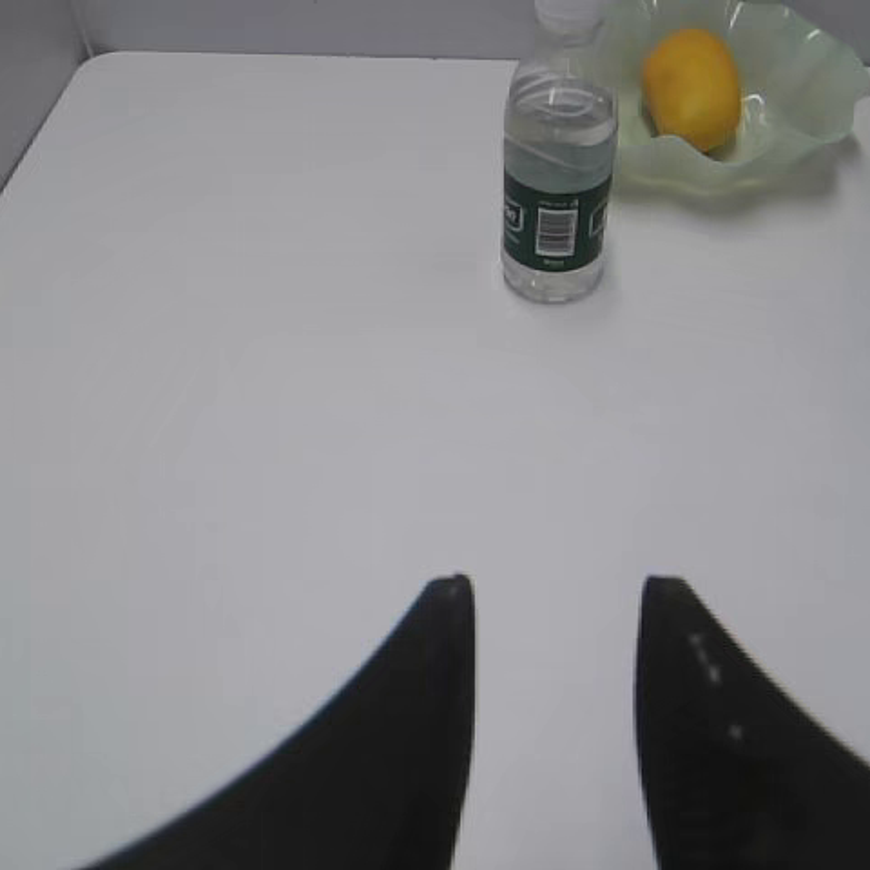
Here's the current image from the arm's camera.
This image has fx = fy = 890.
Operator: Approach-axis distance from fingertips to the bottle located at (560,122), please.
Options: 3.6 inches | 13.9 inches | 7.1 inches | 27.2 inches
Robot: 13.9 inches
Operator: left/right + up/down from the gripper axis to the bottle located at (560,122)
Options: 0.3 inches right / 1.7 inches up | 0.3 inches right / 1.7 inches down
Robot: 0.3 inches right / 1.7 inches up
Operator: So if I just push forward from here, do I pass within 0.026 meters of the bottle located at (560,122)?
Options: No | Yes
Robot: No
